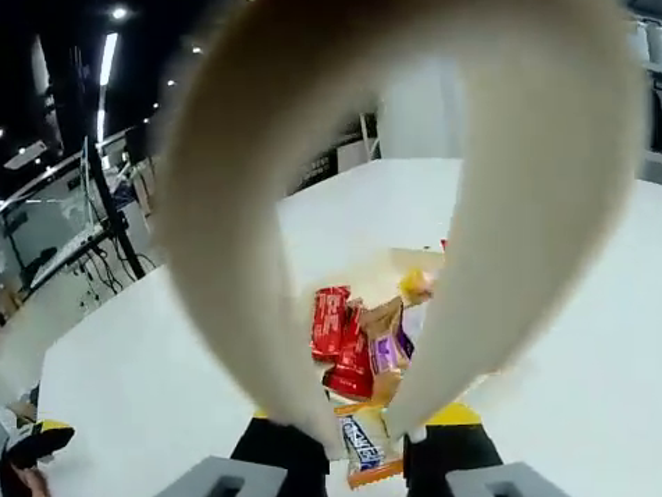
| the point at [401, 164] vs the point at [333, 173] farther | the point at [333, 173] |
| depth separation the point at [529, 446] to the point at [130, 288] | 41 cm |
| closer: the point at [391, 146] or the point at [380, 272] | the point at [380, 272] |
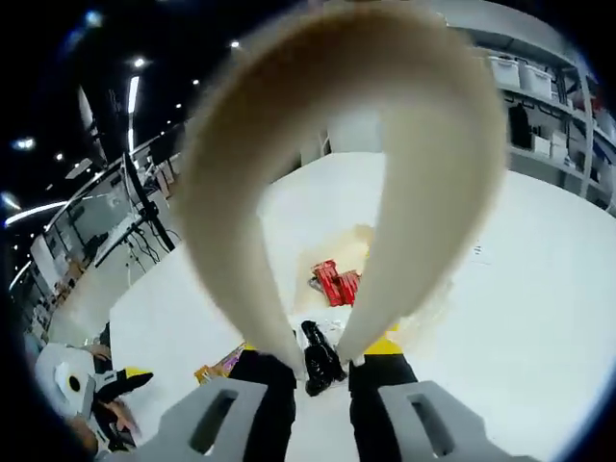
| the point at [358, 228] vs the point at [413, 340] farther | the point at [358, 228] |
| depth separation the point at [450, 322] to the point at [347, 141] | 209 cm |
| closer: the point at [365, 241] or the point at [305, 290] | the point at [305, 290] |
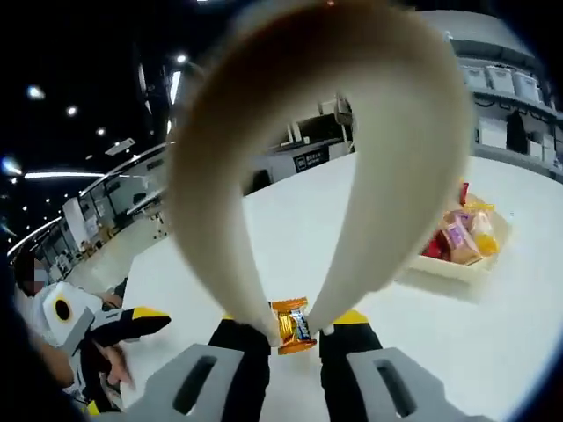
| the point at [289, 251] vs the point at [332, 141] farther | the point at [332, 141] |
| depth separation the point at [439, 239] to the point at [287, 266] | 9 cm |
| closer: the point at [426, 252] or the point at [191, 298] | the point at [426, 252] |
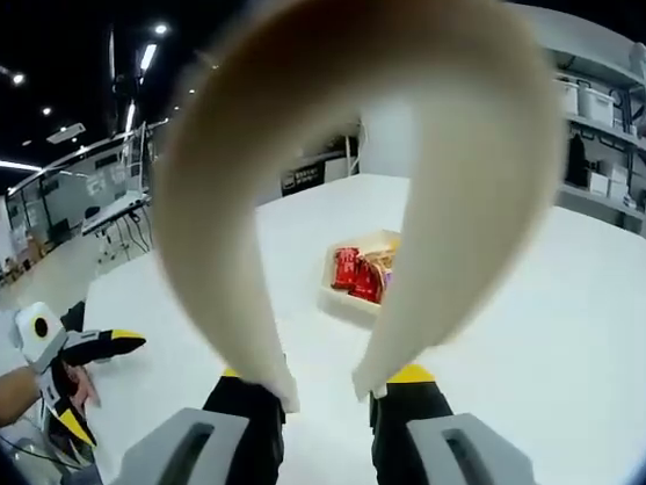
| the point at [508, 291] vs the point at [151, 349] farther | the point at [508, 291] |
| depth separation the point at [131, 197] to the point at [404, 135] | 159 cm |
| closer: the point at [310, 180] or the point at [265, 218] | the point at [265, 218] |
